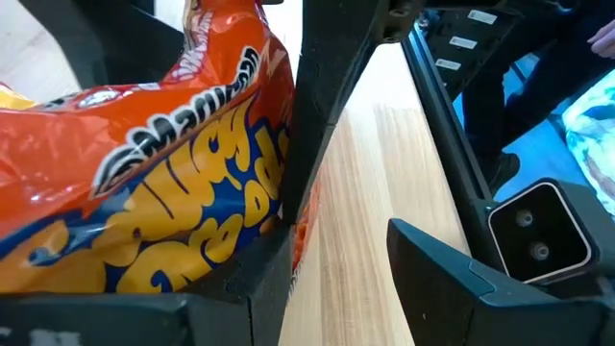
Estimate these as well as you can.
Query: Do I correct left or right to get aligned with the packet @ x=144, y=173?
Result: Going by the photo, left.
